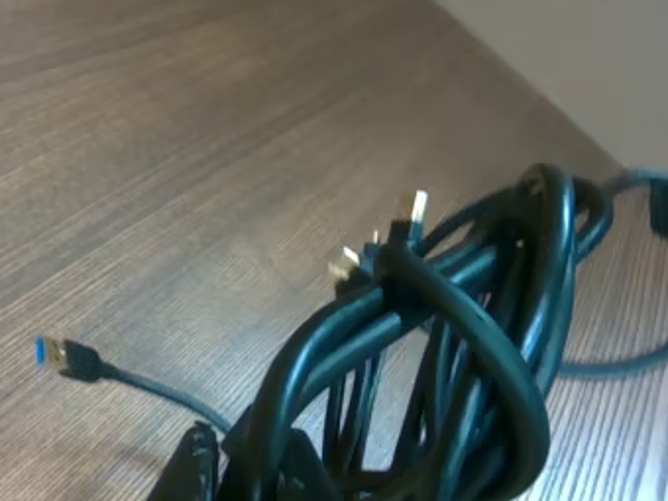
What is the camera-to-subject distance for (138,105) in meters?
0.430

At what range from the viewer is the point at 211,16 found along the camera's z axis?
0.525 metres

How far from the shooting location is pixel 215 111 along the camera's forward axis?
1.531ft

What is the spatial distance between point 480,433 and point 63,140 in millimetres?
344

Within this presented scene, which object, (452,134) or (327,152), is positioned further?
(452,134)

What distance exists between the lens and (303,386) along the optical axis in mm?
96

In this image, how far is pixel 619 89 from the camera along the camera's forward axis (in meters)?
0.728

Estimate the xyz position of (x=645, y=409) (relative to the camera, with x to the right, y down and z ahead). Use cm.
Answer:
(24.3, 12.5, 54.2)

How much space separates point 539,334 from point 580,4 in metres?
0.676

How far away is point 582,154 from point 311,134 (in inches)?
14.22

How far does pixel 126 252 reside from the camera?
14.32 inches

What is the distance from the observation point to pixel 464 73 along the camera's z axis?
2.273 ft

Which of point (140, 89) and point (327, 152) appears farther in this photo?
point (327, 152)

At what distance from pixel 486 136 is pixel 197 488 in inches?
24.07

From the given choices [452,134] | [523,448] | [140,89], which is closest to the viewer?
[523,448]

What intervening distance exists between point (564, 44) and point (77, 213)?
0.582 meters

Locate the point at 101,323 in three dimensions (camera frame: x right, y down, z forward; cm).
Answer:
(-12.6, 3.9, 33.2)

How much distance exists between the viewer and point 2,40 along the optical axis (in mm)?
397

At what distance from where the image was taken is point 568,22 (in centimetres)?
71.5

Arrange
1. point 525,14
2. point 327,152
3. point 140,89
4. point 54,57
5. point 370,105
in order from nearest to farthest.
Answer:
point 54,57 < point 140,89 < point 327,152 < point 370,105 < point 525,14

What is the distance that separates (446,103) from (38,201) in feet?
1.384

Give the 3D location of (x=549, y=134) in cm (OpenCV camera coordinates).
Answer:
(22.6, -12.5, 71.4)
